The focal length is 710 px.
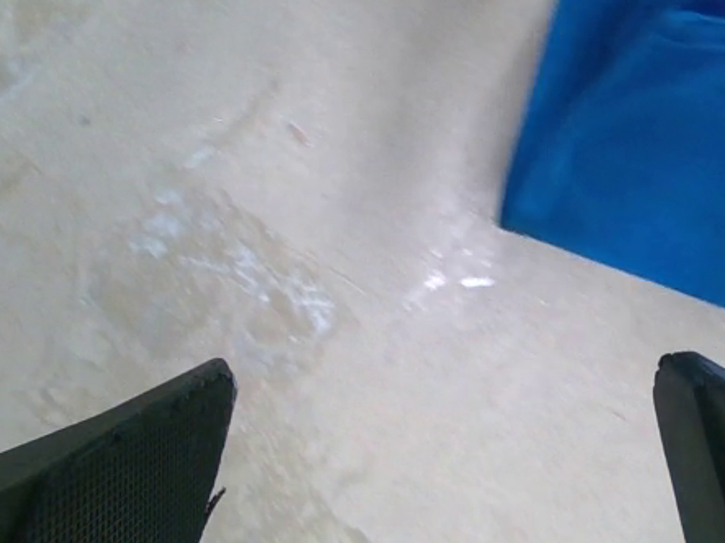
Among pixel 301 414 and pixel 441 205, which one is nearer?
pixel 441 205

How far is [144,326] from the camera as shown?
0.27 metres

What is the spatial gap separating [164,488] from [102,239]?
15.6 centimetres

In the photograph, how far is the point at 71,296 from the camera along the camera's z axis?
276 millimetres

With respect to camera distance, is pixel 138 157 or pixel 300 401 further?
pixel 300 401

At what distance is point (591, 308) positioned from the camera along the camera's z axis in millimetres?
219

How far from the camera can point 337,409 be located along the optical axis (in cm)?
26.3

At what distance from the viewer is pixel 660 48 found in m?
0.18

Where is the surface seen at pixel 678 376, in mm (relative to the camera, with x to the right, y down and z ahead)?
(63, 21, 133)

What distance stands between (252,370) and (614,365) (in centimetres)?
12.9

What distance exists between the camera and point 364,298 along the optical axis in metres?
0.24

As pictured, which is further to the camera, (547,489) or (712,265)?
(547,489)

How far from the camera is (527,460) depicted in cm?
24.8

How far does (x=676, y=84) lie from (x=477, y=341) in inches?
4.10

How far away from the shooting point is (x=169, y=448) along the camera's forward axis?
126 millimetres

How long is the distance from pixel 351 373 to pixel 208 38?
0.12 metres

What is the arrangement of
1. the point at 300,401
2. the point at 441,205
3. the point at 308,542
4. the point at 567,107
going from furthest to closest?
the point at 308,542 → the point at 300,401 → the point at 441,205 → the point at 567,107

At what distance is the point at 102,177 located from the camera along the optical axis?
0.829ft

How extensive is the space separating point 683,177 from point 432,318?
0.09 m

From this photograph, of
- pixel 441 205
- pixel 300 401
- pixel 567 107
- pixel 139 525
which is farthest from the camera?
pixel 300 401

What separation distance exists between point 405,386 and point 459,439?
0.091 ft

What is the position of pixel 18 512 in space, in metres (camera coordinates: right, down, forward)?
(-0.039, 0.028, 0.090)

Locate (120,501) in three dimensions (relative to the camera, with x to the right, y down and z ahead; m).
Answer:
(-0.034, 0.033, 0.111)
